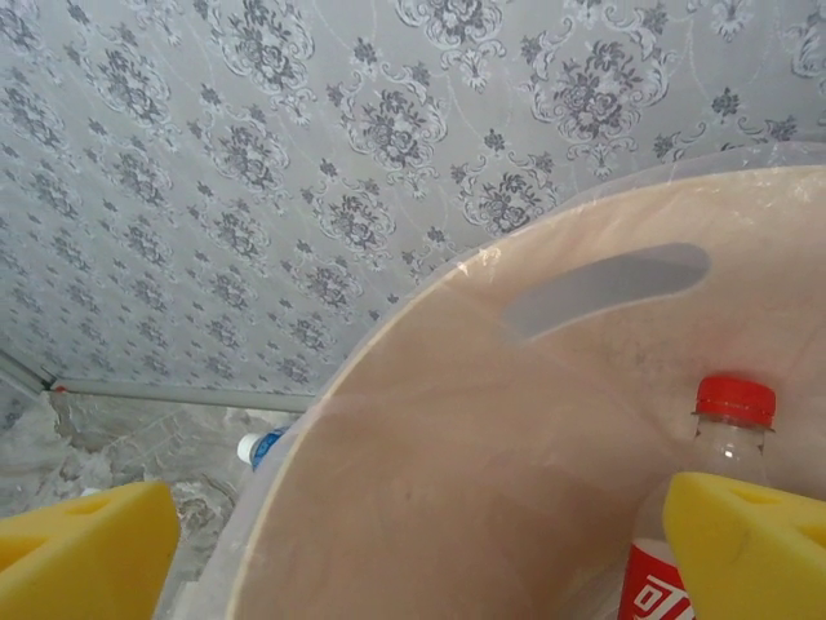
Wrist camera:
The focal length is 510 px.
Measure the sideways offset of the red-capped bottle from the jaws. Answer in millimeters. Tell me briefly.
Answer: About 143 millimeters right.
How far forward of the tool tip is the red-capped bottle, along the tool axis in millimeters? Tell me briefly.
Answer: Around 115 millimeters forward.
